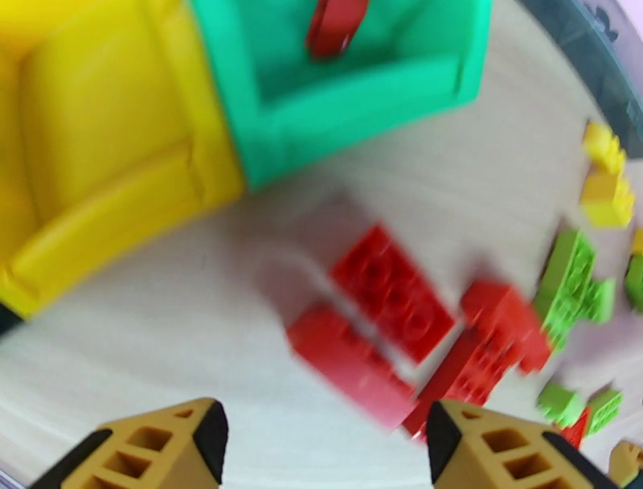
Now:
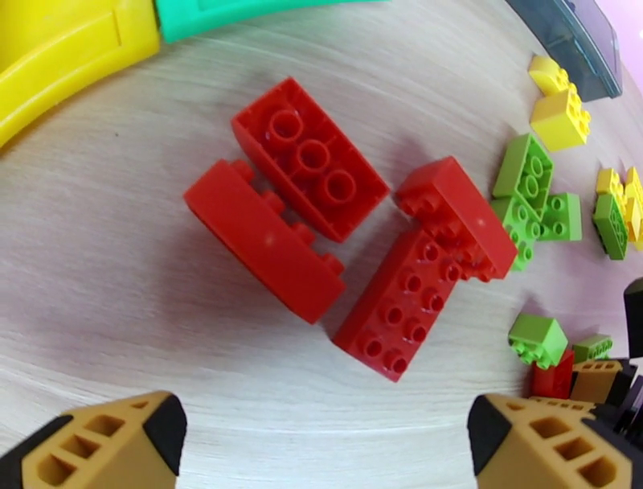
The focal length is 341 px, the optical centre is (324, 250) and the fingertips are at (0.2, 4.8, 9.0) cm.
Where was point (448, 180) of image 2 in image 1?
[505, 307]
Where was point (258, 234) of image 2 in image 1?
[354, 381]
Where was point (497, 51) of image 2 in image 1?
[556, 127]
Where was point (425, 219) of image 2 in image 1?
[482, 331]
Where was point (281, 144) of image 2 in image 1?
[370, 293]
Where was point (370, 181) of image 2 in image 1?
[442, 317]
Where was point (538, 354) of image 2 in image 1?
[559, 418]
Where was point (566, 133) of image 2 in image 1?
[611, 218]
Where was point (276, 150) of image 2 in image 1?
[365, 296]
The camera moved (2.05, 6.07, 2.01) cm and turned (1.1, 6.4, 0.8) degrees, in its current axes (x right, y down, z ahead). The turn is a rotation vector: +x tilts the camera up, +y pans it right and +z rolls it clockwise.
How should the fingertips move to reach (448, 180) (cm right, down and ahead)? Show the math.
In image 1: (505, 307)
Lens distortion: too large to triangulate
Depth by eye ≈ 13.7 cm
Right of the camera ≈ 5.3 cm
Down from the camera ≈ -3.0 cm
From the fingertips = (right, down, depth) − fingertips = (5.3, -3.0, 13.7) − (0.2, 4.8, 9.0) = (5.1, -7.8, 4.7) cm
Is that point where the fingertips would close? no
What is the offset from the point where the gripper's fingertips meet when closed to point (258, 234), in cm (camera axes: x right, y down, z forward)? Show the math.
In image 1: (354, 381)
Lens distortion: small
With the camera's turn undone = (354, 381) rotated by (-1.1, -6.4, -0.8) degrees = (318, 388)
Disparity in y = 388 − 234 = 154 px
Pixels from centre = 388 − 250 = 138 px
Depth = (focal length × move down − pixels from centre × move ahead) / disparity = (341 × 6.07 − 138 × 2.01) / 154 = (2069.87 − 277.38) / 154 = 1792.49 / 154 = 11.6 cm
Right of the camera = (x − centre x) × depth / focal length = (258 − 324) × 11.6 / 341 = -2.2 cm
Down from the camera = (y − centre y) × depth / focal length = (234 − 250) × 11.6 / 341 = -0.5 cm
From the fingertips = (right, down, depth) − fingertips = (-2.2, -0.5, 11.6) − (0.2, 4.8, 9.0) = (-2.4, -5.3, 2.6) cm
Is that point where the fingertips would close? no
